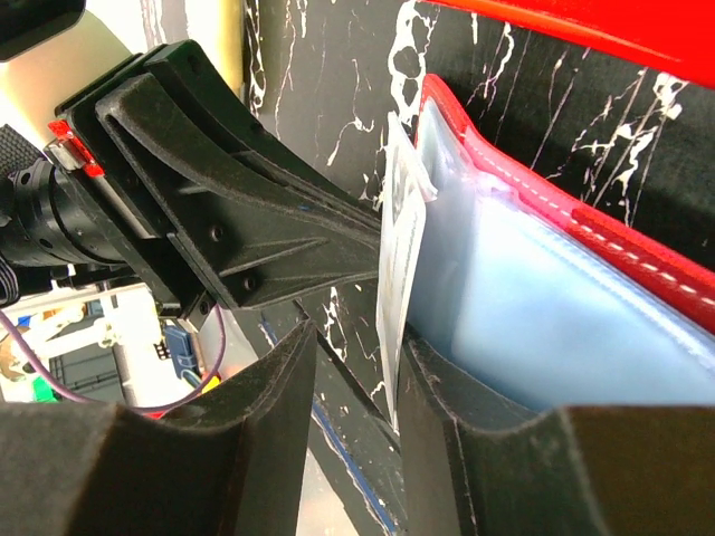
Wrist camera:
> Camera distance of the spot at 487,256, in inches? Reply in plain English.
The spot at 487,256 appears at a camera distance of 5.1 in.
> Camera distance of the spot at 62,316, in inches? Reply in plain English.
The spot at 62,316 appears at a camera distance of 50.9 in.
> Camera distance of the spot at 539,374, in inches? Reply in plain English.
The spot at 539,374 appears at a camera distance of 5.0 in.
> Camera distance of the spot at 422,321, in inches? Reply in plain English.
The spot at 422,321 appears at a camera distance of 6.2 in.
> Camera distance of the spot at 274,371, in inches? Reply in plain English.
The spot at 274,371 appears at a camera distance of 3.8 in.
